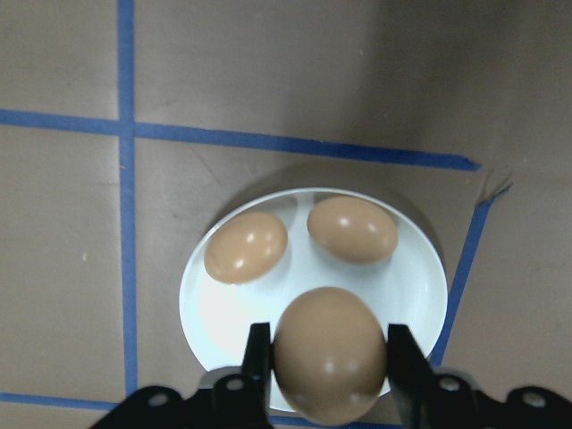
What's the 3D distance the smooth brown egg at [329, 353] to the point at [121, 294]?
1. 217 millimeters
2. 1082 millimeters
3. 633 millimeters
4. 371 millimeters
1
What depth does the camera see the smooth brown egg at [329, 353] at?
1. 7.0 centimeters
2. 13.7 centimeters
2
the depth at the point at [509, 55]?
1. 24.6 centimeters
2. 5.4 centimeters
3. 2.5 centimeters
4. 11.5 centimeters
1
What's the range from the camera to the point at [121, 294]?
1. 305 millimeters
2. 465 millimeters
1
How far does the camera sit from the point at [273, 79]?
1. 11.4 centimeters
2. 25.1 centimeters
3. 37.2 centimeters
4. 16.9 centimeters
2
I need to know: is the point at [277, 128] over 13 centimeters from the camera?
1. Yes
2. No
1
